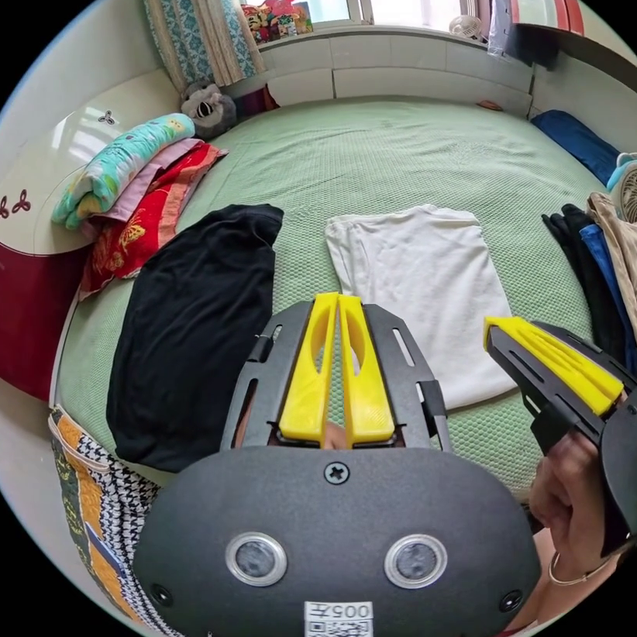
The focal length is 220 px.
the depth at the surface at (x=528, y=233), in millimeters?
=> Estimated at 275 mm.
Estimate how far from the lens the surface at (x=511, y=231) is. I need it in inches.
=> Somewhere near 11.4 in.
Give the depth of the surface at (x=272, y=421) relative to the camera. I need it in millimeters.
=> About 67 mm.
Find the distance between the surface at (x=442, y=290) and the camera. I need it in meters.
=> I'd say 0.282 m.
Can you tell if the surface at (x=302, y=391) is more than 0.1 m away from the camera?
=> no
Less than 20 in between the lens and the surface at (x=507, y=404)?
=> yes
